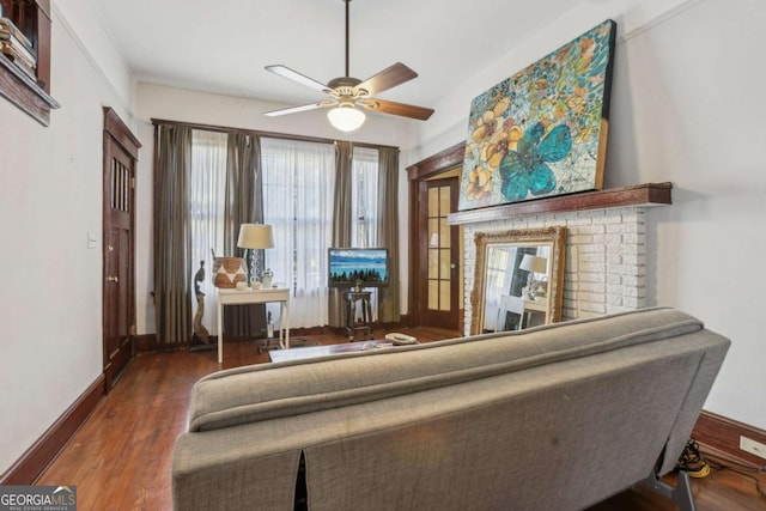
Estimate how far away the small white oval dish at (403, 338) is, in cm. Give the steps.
Endpoints: (384, 338), (416, 338)
True size ~ 24.5 cm
Size in pixels = 416 - 384 = 32 px
Focal length ~ 370 px
Depth = focal length * true size / size in pixels = 370 * 24.5 / 32 = 283.3 cm
